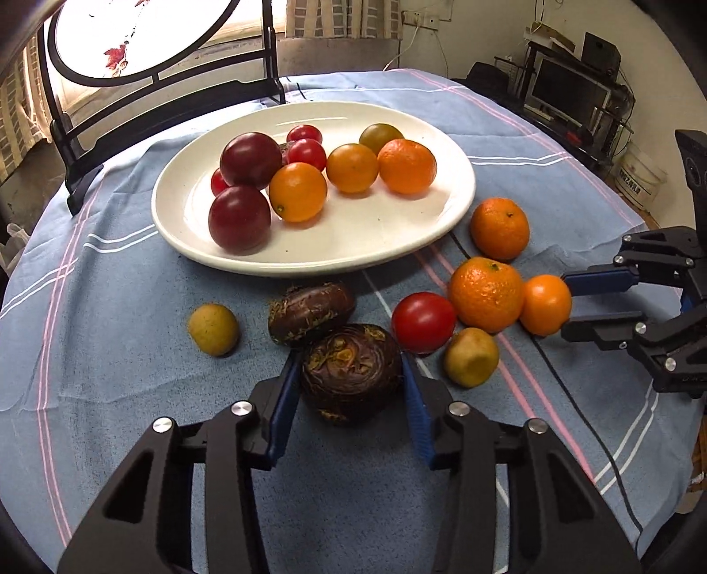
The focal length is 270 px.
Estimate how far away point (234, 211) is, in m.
0.134
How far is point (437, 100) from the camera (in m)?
0.391
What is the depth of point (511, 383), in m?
0.119
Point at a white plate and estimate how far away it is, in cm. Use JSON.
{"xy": [381, 226], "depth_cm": 17.3}
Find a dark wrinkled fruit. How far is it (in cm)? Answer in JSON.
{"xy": [352, 371], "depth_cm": 10.2}
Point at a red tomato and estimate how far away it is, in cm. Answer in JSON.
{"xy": [423, 321], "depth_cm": 11.5}
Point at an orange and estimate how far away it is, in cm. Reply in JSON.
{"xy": [484, 292], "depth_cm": 12.0}
